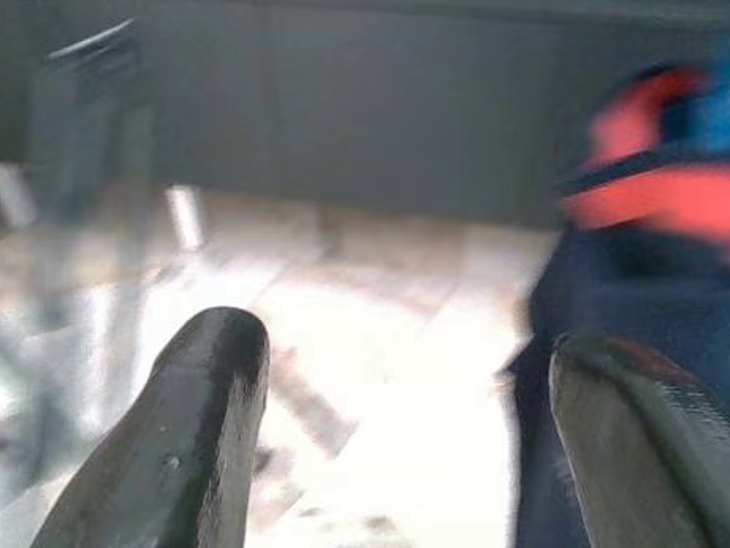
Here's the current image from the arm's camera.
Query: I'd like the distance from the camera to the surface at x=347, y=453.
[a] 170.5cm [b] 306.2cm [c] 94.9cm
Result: c
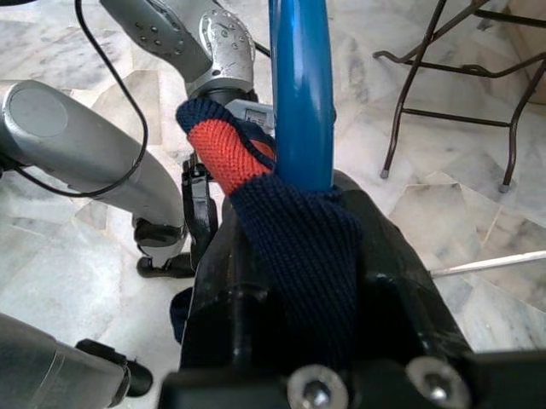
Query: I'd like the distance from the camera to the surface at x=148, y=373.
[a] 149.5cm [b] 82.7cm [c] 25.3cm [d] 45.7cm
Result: b
